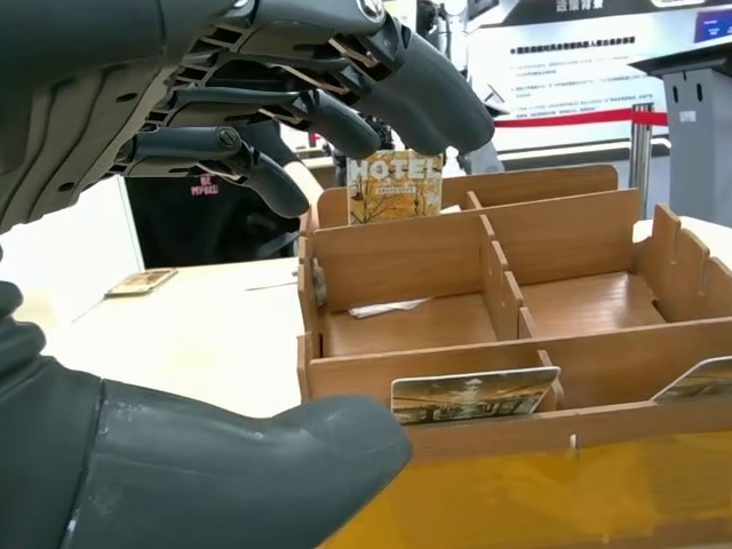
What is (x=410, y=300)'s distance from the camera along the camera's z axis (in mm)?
306

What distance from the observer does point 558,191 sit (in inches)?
12.56

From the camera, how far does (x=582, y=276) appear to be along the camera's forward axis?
0.315m

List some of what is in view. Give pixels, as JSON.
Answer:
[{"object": "box", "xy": [556, 332]}]

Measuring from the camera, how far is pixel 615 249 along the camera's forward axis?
1.014 feet
